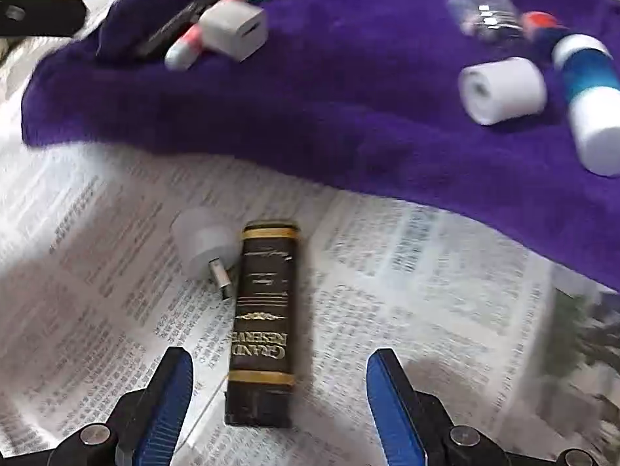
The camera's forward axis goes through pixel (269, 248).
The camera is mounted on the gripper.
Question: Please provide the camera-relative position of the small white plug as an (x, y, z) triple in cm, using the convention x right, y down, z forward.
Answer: (-2.8, -0.3, 14.2)

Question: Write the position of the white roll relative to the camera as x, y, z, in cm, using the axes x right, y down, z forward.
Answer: (9.7, -7.2, 14.6)

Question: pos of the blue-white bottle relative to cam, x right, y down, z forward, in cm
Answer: (14.2, -6.7, 12.7)

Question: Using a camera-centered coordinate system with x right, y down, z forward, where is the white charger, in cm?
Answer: (-2.5, -11.9, 19.0)

